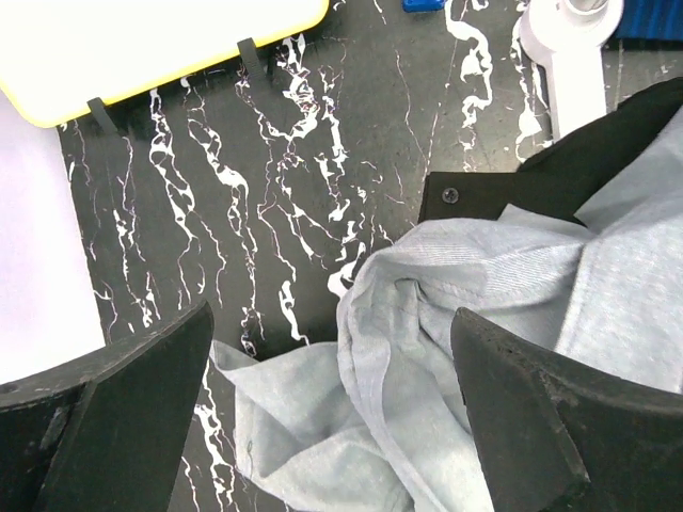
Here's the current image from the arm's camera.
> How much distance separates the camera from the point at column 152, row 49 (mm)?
336
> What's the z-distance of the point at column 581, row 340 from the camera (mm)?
179
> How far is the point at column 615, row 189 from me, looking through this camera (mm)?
245
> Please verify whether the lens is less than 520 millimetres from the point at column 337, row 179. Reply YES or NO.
YES
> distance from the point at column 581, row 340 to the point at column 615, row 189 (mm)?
118
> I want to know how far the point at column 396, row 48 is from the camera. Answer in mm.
325
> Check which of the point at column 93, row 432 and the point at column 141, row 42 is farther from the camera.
point at column 141, row 42
